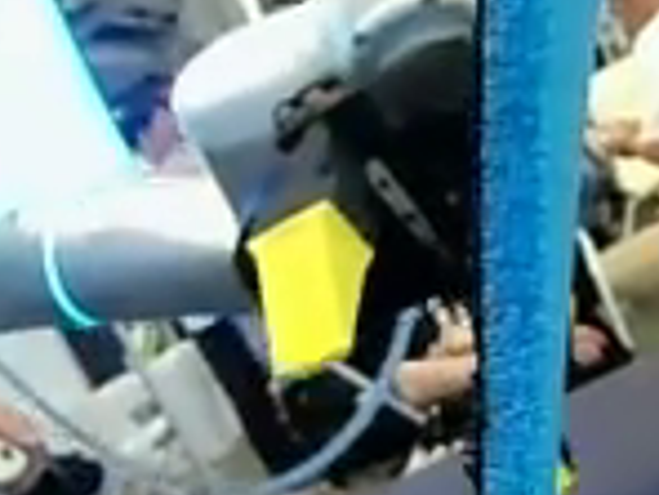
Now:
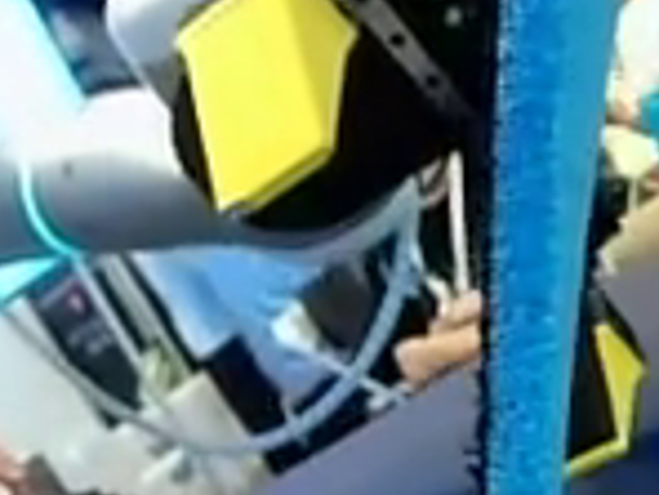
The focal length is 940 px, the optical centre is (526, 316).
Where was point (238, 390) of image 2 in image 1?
[227, 370]
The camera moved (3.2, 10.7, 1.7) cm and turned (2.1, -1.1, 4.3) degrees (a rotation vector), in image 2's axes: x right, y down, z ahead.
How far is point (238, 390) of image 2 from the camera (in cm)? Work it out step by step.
Match in image 1: (227, 370)
Lens distortion: too large to triangulate
Depth ≈ 378.2 cm
